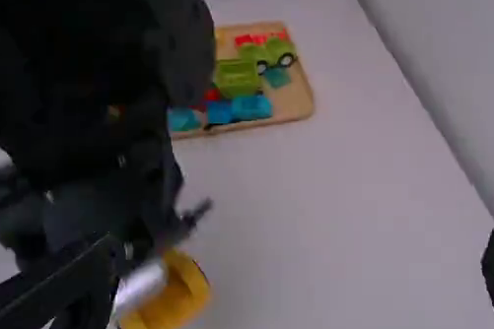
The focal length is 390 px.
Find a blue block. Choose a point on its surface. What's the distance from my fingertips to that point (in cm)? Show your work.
Where the fingertips would meet: pixel (302, 251), depth ≈ 9.5 cm
Blue block: pixel (249, 107), depth ≈ 56.5 cm
Forward = object depth − fingertip depth = 56.5 − 9.5 = 47.0 cm
Right of the fingertips ≈ -7.3 cm
Down from the fingertips ≈ -3.8 cm
Distance = √(forward² + right² + down²) = √(47.0² + (-7.3)² + (-3.8)²) = 47.7 cm
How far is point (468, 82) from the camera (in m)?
0.526
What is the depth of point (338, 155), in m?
0.537
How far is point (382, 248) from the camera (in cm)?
44.0
